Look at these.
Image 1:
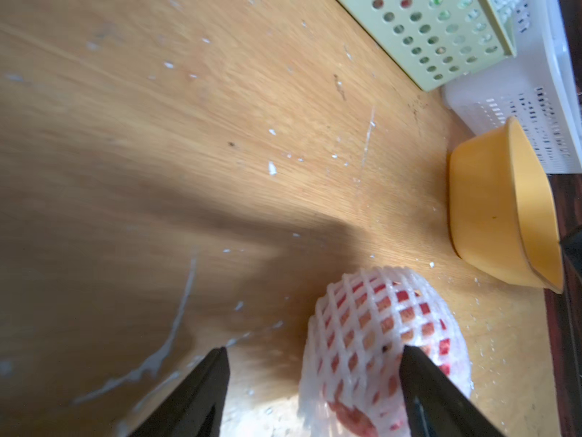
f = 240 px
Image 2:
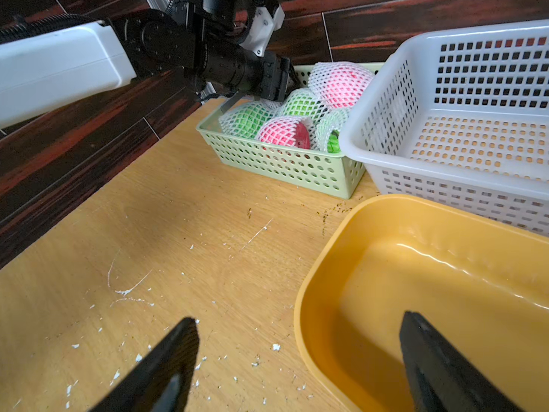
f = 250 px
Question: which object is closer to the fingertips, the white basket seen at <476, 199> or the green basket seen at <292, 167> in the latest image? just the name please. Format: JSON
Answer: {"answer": "white basket"}

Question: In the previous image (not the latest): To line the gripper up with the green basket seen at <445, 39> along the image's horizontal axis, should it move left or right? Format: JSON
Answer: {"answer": "right"}

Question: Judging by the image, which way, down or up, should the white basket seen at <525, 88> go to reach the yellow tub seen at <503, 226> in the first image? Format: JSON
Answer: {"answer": "down"}

